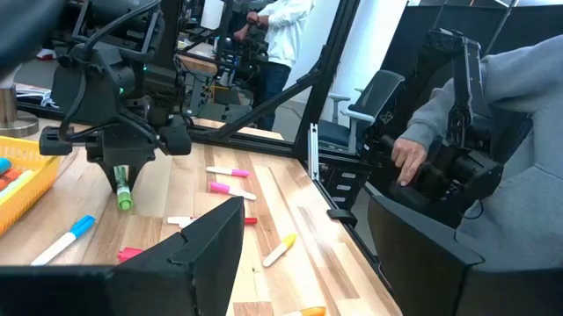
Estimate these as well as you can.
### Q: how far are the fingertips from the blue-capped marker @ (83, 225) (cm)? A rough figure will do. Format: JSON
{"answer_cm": 35}

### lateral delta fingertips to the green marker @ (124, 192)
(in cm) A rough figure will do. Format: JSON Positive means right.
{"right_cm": -24}

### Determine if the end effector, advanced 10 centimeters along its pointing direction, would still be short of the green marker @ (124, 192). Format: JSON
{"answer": true}

